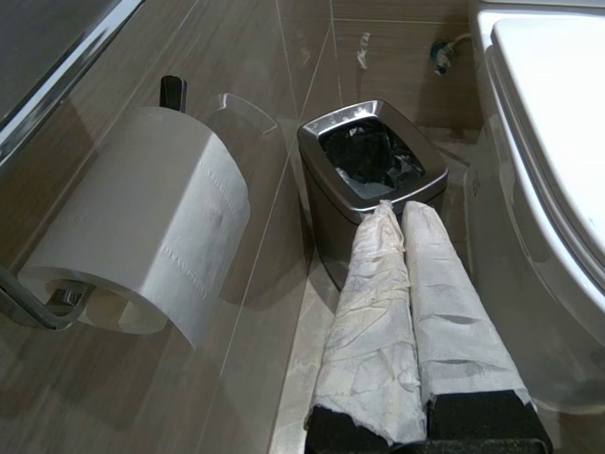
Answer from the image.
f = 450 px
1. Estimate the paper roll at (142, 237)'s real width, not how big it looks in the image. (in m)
About 0.086 m.
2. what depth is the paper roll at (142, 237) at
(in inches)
About 7.7 in.
